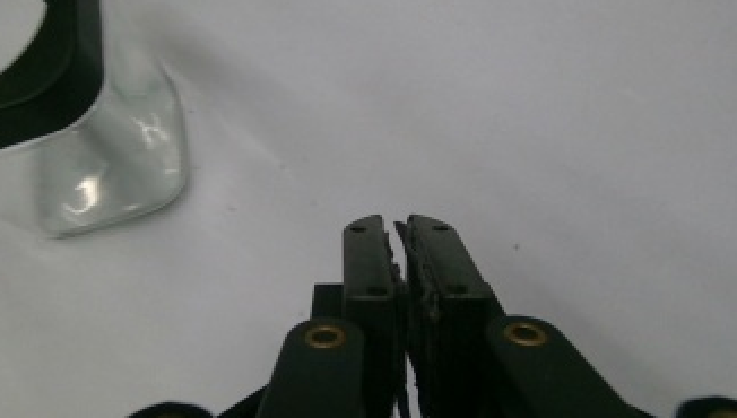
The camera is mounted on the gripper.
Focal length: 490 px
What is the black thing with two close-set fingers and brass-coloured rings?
A robot gripper
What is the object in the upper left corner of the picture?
A clear container with a black rim
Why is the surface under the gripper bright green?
It isn't green; it's whitish-grey.
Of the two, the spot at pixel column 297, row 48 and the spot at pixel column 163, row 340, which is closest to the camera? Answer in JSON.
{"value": "spot at pixel column 163, row 340"}
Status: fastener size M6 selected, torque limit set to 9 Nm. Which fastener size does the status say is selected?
The selected fastener size is M6.
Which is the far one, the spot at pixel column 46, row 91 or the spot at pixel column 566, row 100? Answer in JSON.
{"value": "spot at pixel column 566, row 100"}
